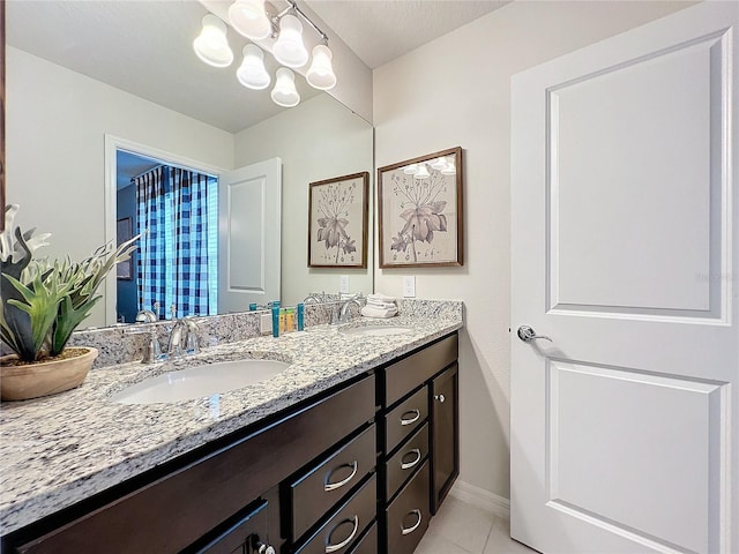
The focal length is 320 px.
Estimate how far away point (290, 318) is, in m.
1.398
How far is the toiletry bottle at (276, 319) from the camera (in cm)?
130.1
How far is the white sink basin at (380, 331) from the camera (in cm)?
159.0
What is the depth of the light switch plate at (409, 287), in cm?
180.4
